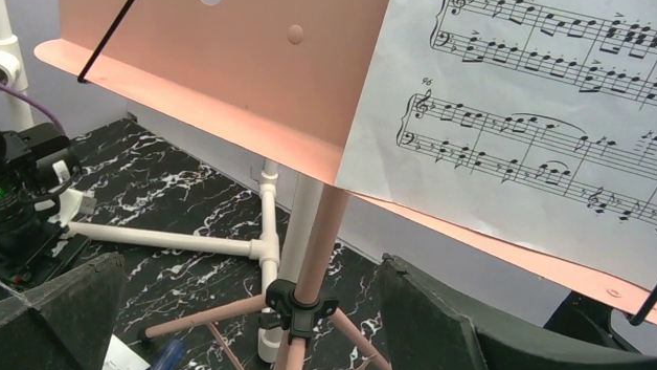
From the camera, how far is the paper located at 533,131? Round it. Tell me briefly.

Roughly 7 in.

what sideways move puts the gripper in line with the paper located at 533,131? Round it. Tell me briefly.

Looks like 4 in right.

